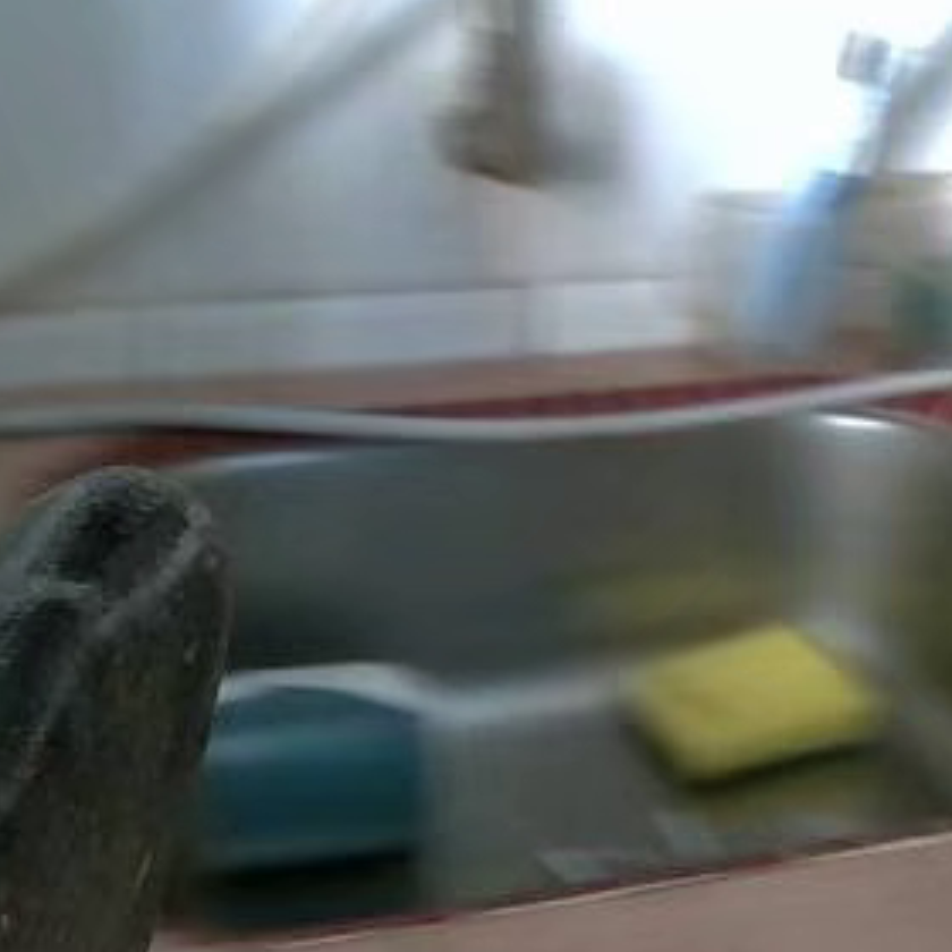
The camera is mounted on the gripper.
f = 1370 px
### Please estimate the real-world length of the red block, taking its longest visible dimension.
No red block visible.

### The length of the sponge is what?
11.7 cm.

